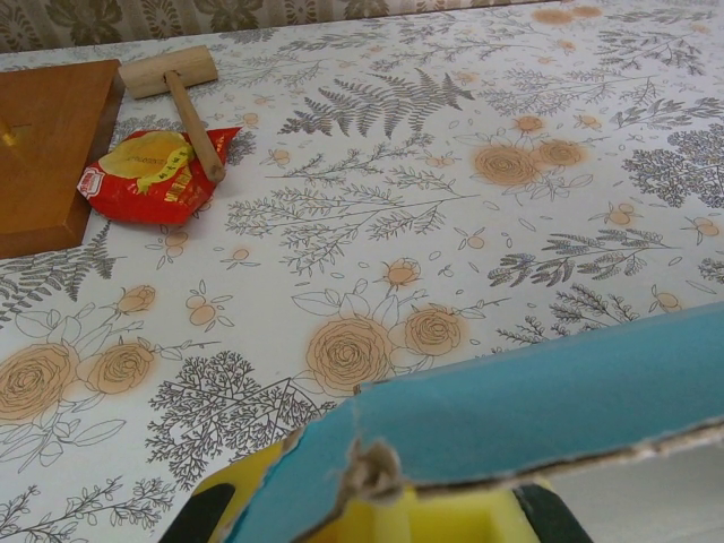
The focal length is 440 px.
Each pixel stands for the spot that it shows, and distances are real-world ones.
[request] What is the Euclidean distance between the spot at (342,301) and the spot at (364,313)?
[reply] 1.4 centimetres.
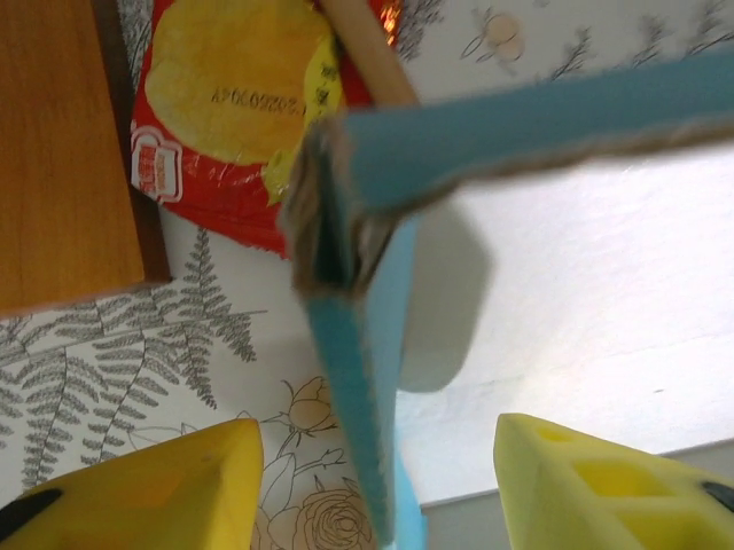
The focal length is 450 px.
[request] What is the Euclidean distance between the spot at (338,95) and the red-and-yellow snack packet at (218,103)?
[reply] 3.3 centimetres.
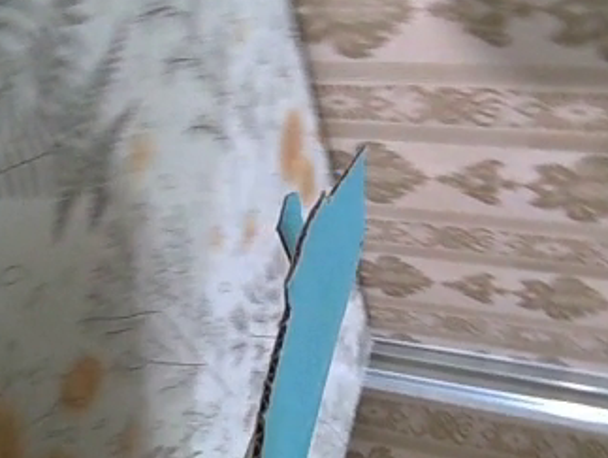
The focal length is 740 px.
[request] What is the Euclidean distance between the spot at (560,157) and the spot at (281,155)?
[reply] 17.5 centimetres.
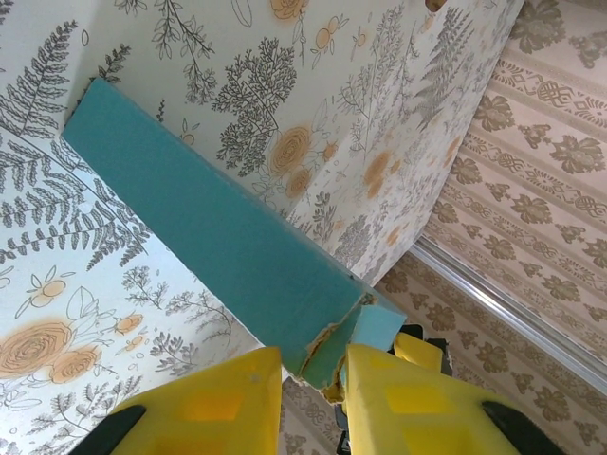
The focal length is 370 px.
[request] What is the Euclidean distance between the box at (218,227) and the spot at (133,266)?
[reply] 13.4 centimetres.
